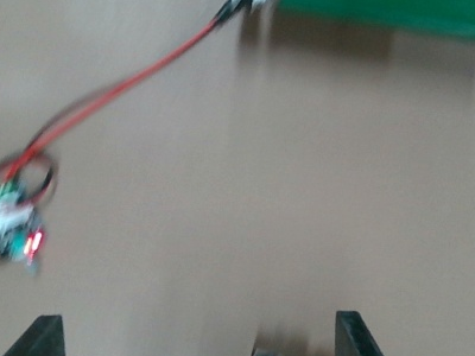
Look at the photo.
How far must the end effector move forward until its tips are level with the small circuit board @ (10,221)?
6.0in
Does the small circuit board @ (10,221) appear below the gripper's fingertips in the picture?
no
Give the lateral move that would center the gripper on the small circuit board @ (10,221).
5.7in left
